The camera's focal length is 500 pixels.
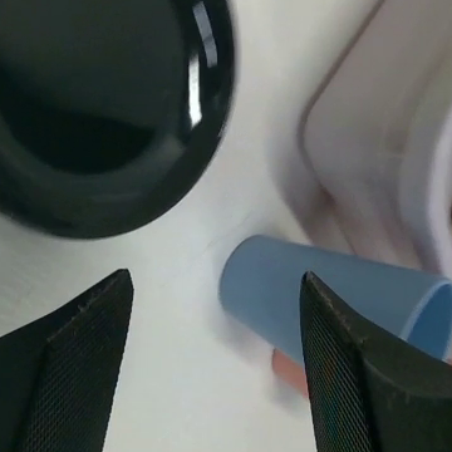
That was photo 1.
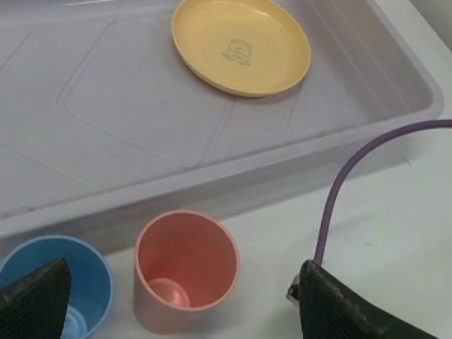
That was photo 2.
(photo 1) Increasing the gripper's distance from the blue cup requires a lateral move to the left.
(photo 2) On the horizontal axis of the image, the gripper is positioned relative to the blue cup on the right.
